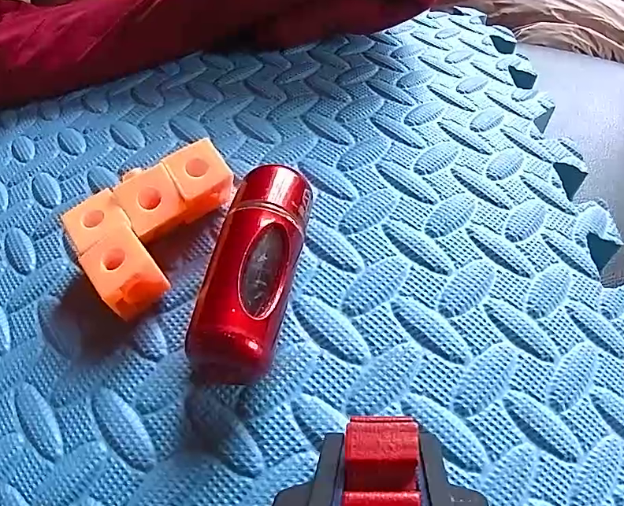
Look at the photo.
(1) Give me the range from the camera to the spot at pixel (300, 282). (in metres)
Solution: Around 0.163 metres
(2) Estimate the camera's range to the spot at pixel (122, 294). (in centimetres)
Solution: Around 14.2 centimetres
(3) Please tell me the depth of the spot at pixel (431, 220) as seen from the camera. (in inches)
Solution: Around 7.1 inches
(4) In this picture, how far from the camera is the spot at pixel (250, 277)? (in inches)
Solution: Around 5.3 inches
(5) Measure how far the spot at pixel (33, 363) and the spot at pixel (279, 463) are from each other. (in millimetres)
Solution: Around 93 millimetres
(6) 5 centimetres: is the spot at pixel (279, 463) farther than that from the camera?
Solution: Yes
